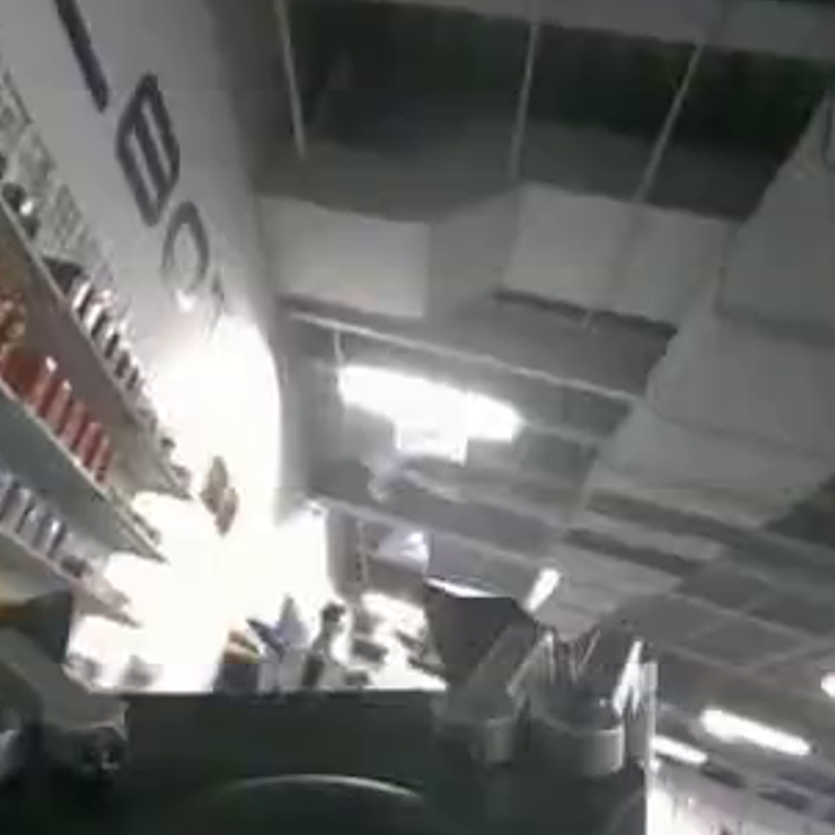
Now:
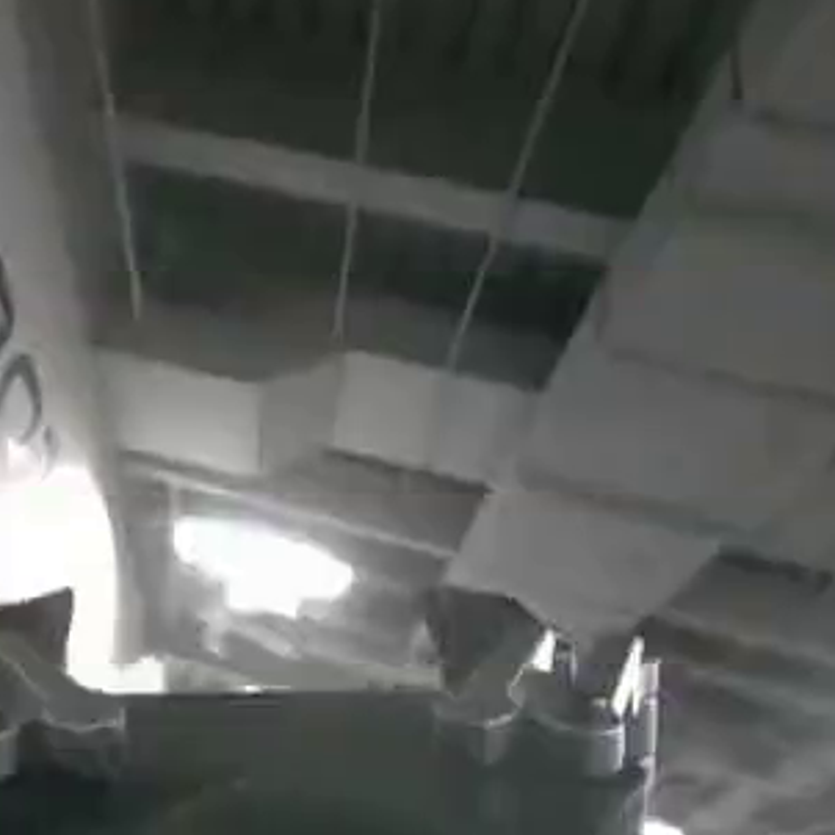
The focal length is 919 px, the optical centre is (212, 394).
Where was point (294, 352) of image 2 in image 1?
[467, 188]
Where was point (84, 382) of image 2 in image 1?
[248, 227]
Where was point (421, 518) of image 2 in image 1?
[602, 362]
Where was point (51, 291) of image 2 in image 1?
[215, 135]
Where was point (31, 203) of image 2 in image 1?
[193, 42]
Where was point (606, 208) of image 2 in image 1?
out of view
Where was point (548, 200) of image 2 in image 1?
out of view
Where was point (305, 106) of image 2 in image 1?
out of view
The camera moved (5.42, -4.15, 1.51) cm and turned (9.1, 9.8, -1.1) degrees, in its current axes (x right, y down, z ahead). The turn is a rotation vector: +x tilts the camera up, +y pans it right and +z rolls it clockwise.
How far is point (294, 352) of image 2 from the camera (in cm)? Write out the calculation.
Match in image 1: (467, 188)
Lens distortion: small
Corrected for the turn = (467, 188) rotated by (-9.1, -9.8, 1.1) degrees = (302, 345)
Disparity in x = 302 - 294 = 8 px, too small to triangulate
Depth by eye ≈ 534.1 cm
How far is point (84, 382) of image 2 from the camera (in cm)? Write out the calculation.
Match in image 1: (248, 227)
Lens distortion: small
Corrected for the turn = (248, 227) rotated by (-9.1, -9.8, 1.1) degrees = (92, 374)
Disparity in x = 92 - 84 = 8 px, too small to triangulate
Depth by eye ≈ 578.7 cm
